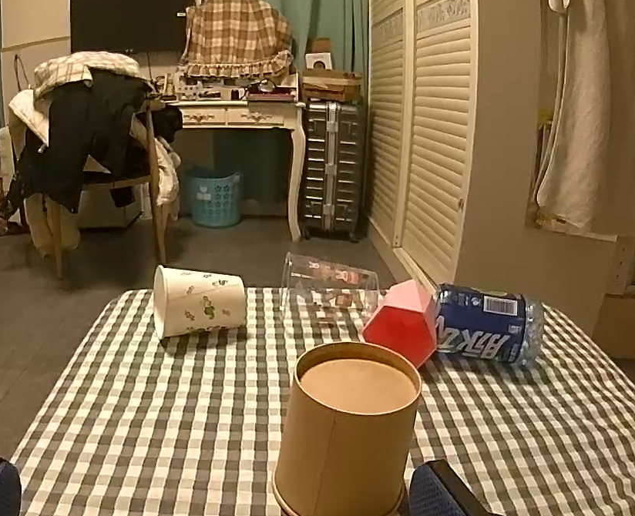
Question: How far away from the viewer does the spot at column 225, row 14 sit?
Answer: about 235.7 cm

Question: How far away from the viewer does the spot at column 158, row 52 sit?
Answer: about 243.6 cm

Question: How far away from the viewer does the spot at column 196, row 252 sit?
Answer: about 219.4 cm

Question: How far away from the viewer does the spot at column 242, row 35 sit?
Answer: about 236.8 cm

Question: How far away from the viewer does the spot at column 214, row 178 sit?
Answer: about 251.0 cm

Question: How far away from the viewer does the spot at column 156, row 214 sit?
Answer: about 188.8 cm

